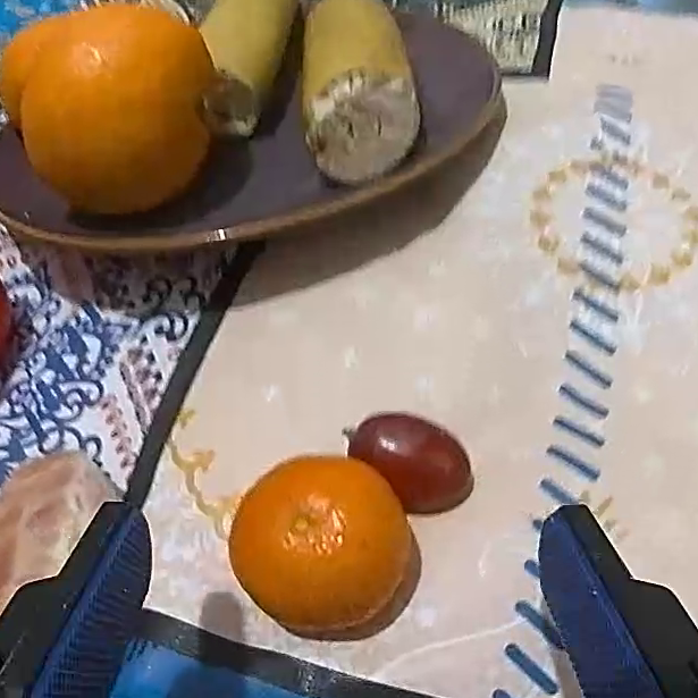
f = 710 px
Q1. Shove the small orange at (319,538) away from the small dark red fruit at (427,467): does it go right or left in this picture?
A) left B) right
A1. A

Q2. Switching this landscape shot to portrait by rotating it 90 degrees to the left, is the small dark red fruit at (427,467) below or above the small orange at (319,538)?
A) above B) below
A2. A

